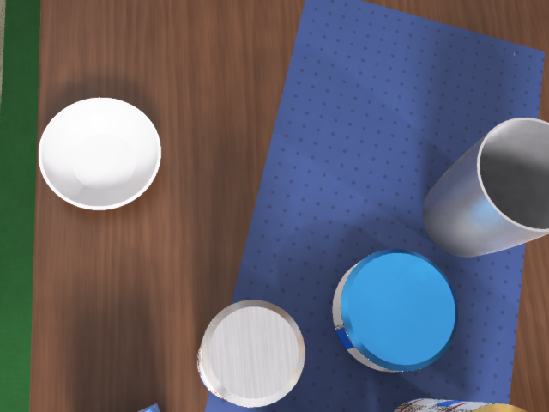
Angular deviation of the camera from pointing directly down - 18°
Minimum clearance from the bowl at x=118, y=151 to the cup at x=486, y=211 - 202 millimeters
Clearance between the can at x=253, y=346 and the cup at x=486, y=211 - 146 millimeters
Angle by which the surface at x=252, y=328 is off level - 0°
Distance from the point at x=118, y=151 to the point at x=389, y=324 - 235 millimeters
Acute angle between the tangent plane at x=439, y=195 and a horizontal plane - 87°
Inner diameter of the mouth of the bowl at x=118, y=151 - 81 millimeters
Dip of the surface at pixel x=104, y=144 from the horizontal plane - 0°
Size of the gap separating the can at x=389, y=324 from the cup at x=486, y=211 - 23 millimeters
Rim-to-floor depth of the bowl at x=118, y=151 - 21 millimeters
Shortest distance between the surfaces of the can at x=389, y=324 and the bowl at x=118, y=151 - 154 millimeters
